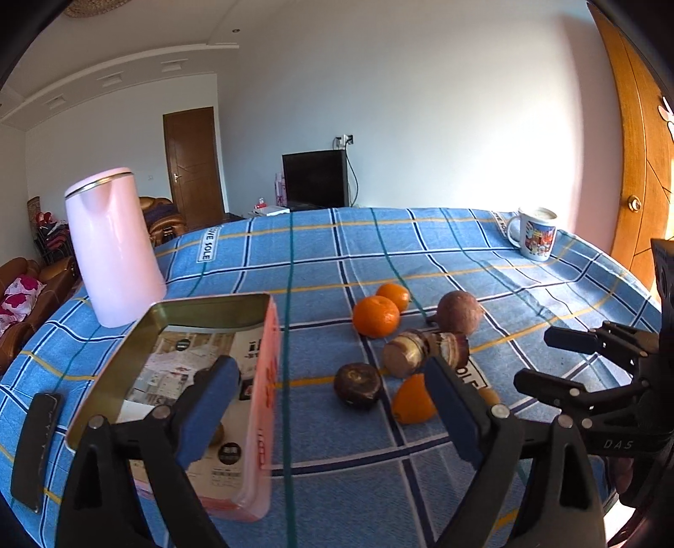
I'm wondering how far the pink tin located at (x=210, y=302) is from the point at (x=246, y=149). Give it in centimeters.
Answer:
341.7
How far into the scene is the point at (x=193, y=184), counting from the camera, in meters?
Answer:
3.649
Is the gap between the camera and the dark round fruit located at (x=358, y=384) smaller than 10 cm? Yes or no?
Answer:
no
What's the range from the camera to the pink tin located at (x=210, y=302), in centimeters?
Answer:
25.3
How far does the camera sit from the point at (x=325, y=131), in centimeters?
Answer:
176.1
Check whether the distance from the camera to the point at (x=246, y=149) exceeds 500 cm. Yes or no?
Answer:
no
